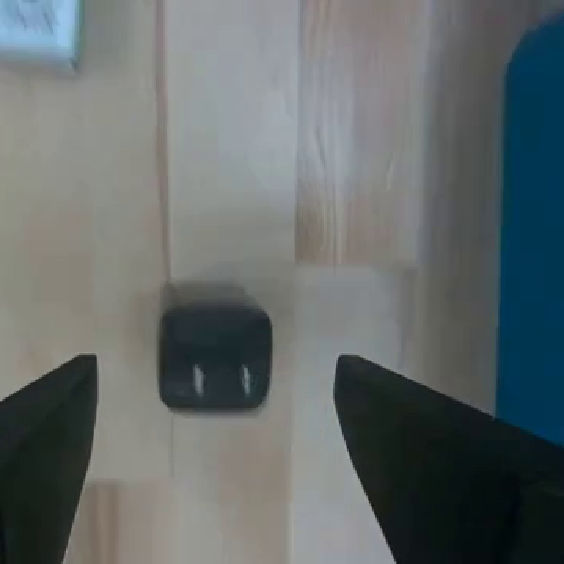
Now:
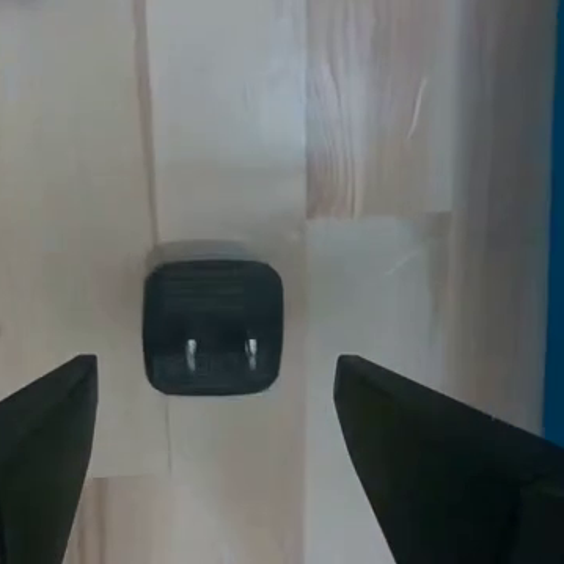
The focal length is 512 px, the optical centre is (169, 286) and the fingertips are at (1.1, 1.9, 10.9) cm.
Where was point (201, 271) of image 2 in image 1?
[206, 312]
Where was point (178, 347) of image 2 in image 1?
[186, 373]
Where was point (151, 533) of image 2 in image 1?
[155, 535]
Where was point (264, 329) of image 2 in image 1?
[256, 359]
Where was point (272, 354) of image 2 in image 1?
[263, 378]
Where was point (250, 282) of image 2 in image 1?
[246, 320]
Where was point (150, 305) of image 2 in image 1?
[163, 339]
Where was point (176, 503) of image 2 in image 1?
[178, 508]
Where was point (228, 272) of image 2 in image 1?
[229, 313]
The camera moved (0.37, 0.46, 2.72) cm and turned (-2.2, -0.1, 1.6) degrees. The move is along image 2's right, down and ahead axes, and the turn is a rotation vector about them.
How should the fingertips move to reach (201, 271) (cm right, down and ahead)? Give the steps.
In image 1: (206, 312)
Lens distortion: small
Corrected for the turn = (206, 312) rotated by (2.2, 0.1, -1.6) degrees = (207, 291)
Shift in y = 291 - 271 = 20 px
Pixels from centre = 291 - 286 = 5 px
Depth = (focal length * move down - pixels from centre * move ahead) / shift = (512 * 0.46 - 5 * 2.72) / 20 = (235.52 - 13.6) / 20 = 221.92 / 20 = 11.1 cm
Right of the camera = (x - centre x) * depth / focal length = (201 - 169) * 11.1 / 512 = 0.7 cm
Down from the camera = (y - centre y) * depth / focal length = (271 - 286) * 11.1 / 512 = -0.3 cm
Offset = (right, down, depth) - fingertips = (0.7, -0.3, 11.1) - (1.1, 1.9, 10.9) = (-0.4, -2.2, 0.2) cm
Between the fingers? no
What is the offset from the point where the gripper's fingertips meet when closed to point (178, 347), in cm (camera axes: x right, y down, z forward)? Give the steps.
In image 1: (186, 373)
Lens distortion: small
Corrected for the turn = (186, 373) rotated by (2.2, 0.1, -1.6) degrees = (189, 352)
Shift in x = 189 - 178 = 11 px
Pixels from centre = 189 - 169 = 20 px
Depth = (focal length * move right - pixels from centre * move ahead) / shift = (512 * 0.37 - 20 * 2.72) / 11 = (189.44 - 54.4) / 11 = 135.04 / 11 = 12.3 cm
Right of the camera = (x - centre x) * depth / focal length = (178 - 169) * 12.3 / 512 = 0.2 cm
Down from the camera = (y - centre y) * depth / focal length = (347 - 286) * 12.3 / 512 = 1.5 cm
Offset = (right, down, depth) - fingertips = (0.2, 1.5, 12.3) - (1.1, 1.9, 10.9) = (-0.9, -0.4, 1.4) cm
Between the fingers? maybe
